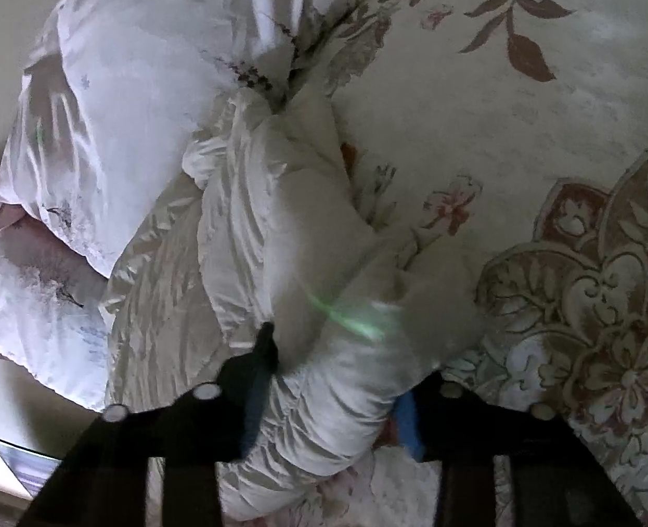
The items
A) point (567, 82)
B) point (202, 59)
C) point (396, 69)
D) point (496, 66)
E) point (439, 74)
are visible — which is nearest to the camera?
point (567, 82)

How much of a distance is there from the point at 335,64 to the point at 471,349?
9.80 inches

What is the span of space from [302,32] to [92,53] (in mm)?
207

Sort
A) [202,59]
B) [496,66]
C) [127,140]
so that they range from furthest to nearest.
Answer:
[127,140], [202,59], [496,66]

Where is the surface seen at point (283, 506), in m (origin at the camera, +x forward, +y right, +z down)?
(0.139, -0.023, 0.135)

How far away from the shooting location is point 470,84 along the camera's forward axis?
0.124 metres

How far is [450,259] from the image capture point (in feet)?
0.349

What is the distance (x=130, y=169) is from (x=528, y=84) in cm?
32.2

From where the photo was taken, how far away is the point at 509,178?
0.102 m

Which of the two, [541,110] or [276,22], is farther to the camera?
[276,22]

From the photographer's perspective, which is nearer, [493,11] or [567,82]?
[567,82]

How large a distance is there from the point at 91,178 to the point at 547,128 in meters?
0.383

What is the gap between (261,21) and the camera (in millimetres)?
213

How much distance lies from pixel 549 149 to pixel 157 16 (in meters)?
0.290

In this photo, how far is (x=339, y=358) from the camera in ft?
0.284

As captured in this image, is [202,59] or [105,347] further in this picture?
[105,347]

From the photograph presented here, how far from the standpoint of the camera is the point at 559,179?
0.085 m

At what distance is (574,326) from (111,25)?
0.365 m

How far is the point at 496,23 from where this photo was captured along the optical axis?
0.115 meters

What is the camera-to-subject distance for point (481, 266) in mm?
105

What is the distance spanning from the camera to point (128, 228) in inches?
11.82

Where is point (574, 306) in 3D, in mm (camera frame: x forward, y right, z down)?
(73, 75, 14)

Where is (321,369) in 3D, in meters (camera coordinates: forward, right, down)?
(0.092, -0.001, 0.032)
